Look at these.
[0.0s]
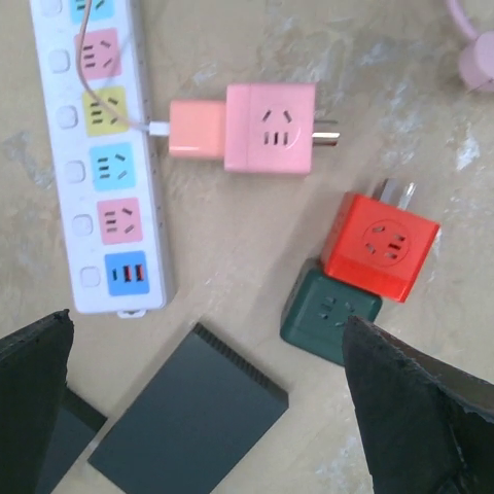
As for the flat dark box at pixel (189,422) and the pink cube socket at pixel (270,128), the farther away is the flat dark box.
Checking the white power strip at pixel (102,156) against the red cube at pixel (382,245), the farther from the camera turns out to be the white power strip.
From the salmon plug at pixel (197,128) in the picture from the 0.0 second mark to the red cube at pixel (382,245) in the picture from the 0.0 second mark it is 0.149 m.
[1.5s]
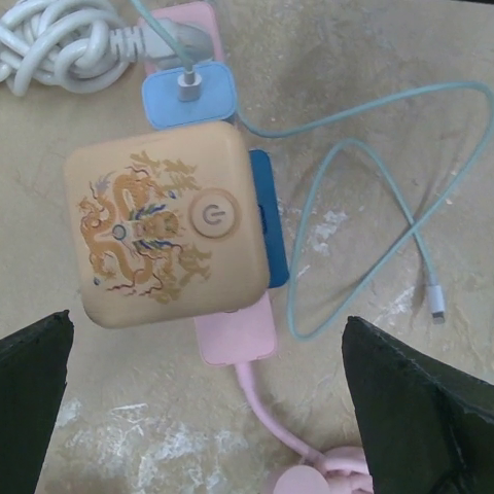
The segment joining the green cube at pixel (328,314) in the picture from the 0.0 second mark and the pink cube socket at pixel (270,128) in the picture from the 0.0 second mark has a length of 0.132 m.
